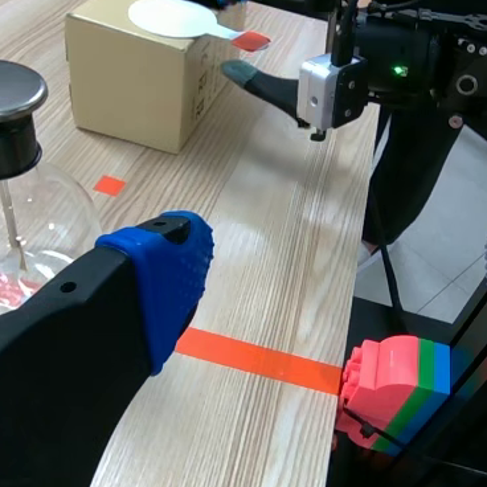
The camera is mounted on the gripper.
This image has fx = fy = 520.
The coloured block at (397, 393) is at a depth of 0.293 m.
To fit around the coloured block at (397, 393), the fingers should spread 0.061 m.
